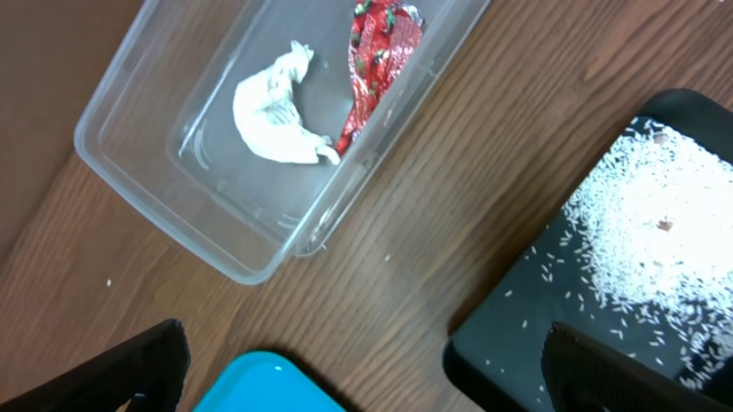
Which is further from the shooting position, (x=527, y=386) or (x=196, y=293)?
(x=196, y=293)

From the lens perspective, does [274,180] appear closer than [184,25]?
No

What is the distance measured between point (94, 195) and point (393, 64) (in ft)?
1.11

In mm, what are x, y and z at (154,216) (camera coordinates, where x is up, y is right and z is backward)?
(-9, -144, -255)

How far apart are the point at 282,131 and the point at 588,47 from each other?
0.26 metres

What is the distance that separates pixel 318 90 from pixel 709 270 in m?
0.35

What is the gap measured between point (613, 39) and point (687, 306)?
0.22m

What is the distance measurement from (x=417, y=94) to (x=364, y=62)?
0.06m

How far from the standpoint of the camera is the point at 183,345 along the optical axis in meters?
0.09

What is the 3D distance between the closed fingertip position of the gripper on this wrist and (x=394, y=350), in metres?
0.26

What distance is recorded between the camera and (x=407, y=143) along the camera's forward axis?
33.0 centimetres

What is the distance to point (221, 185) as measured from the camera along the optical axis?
1.163 ft

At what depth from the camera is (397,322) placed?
332mm

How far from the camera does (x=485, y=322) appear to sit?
317 mm

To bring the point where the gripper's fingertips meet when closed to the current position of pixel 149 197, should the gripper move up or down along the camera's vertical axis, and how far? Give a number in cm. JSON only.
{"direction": "up", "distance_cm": 4.0}

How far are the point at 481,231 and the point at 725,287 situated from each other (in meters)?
0.18

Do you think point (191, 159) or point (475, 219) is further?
point (191, 159)

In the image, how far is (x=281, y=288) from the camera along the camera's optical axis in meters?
0.35

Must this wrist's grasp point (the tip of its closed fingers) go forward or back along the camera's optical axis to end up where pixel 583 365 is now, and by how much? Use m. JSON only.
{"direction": "back", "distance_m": 0.017}

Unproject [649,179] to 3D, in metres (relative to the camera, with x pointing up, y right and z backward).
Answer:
(0.020, 0.227, -0.291)

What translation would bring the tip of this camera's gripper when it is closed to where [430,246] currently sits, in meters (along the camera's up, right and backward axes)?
(-0.002, 0.059, -0.232)

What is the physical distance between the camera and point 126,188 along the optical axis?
0.26 m

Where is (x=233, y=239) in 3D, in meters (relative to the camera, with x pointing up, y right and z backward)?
(-0.034, -0.126, -0.361)

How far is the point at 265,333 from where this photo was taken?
0.36 m

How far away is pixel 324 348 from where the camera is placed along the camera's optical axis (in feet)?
1.13
